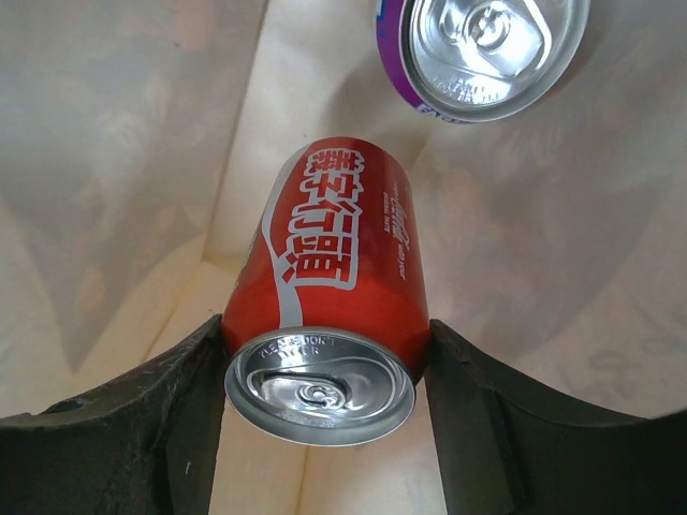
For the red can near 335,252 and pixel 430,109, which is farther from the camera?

Pixel 430,109.

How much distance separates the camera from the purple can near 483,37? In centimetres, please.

About 12.4cm.

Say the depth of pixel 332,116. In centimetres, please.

About 24.7cm.

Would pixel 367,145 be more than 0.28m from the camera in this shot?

No.

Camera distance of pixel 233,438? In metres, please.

About 0.194m.

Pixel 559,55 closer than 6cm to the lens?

No.

